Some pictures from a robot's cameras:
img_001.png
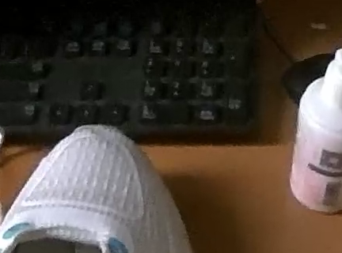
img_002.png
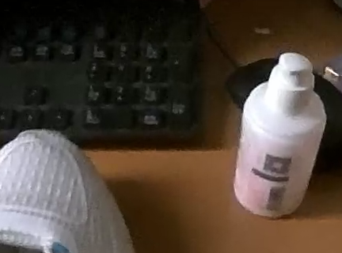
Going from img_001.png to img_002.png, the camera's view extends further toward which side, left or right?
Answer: Right
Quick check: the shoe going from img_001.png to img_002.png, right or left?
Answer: Left
